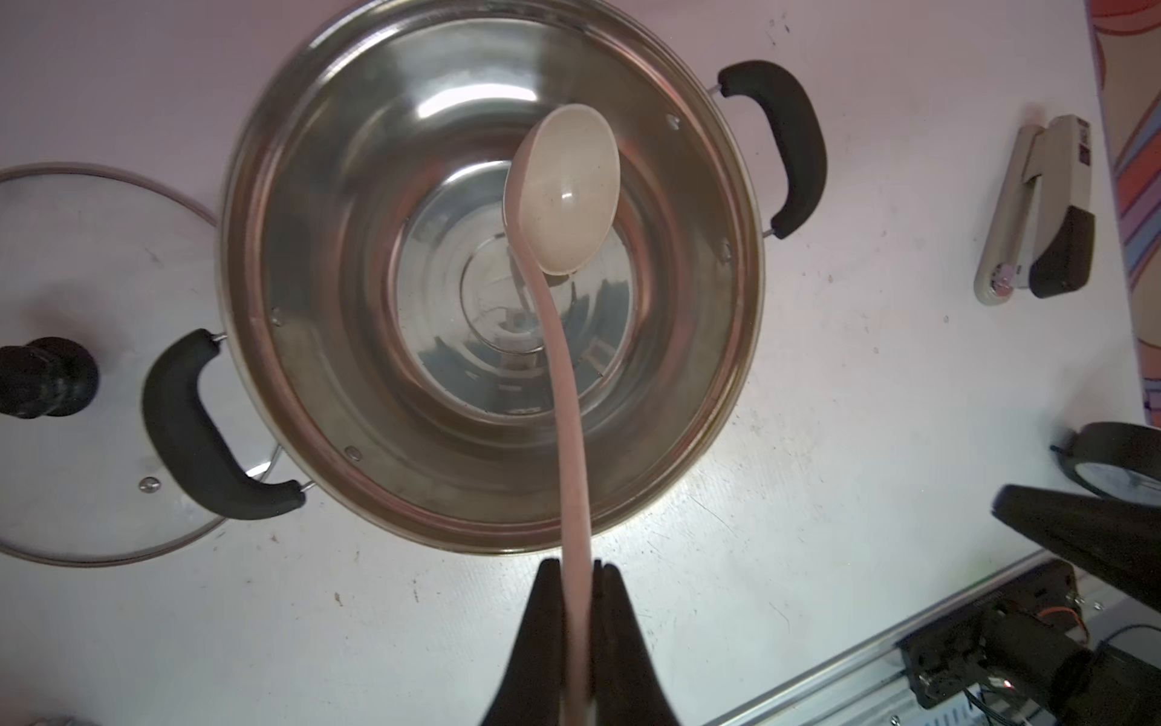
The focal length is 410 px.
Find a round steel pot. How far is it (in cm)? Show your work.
Position in the image: (302, 314)
Opposite edges: (222, 277), (764, 277)
Apparent size = 764 - 222 = 542 px
Actual size: about 26.4 cm
Distance = focal length * actual size / apparent size = 410 * 26.4 / 542 = 20.0 cm
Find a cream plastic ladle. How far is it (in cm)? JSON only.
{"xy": [562, 195], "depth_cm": 24.7}
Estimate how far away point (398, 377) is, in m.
0.28
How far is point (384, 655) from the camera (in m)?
0.32
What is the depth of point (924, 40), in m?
0.35
